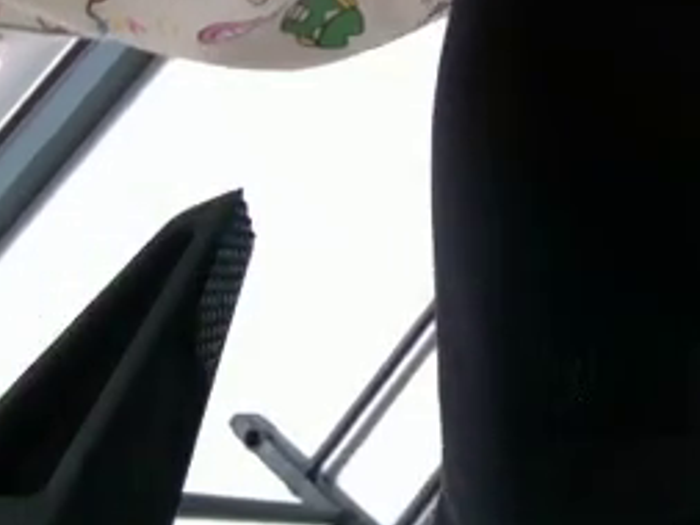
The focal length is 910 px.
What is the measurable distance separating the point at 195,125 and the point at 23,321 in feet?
1.27

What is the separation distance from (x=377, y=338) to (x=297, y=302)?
135 millimetres

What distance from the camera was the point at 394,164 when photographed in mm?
1258

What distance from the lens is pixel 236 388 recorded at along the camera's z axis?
4.104 feet

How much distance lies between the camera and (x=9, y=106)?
153.3 centimetres

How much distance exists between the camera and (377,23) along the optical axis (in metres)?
0.58

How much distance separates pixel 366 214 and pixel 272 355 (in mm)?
226

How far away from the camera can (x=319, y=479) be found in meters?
1.14

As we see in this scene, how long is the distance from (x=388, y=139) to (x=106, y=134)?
1.625ft

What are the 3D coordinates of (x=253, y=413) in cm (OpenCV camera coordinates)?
(-11.8, 19.4, 121.2)

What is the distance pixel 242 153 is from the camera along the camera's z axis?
4.527 ft

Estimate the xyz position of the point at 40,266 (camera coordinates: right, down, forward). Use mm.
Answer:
(-460, 6, 1483)

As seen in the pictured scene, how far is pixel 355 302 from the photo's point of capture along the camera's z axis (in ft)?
3.99

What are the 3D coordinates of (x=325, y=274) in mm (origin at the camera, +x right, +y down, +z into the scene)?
(-28, 17, 1252)

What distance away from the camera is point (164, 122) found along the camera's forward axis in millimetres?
1466

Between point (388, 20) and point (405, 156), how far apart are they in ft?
2.20

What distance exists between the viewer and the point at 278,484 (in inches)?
46.00
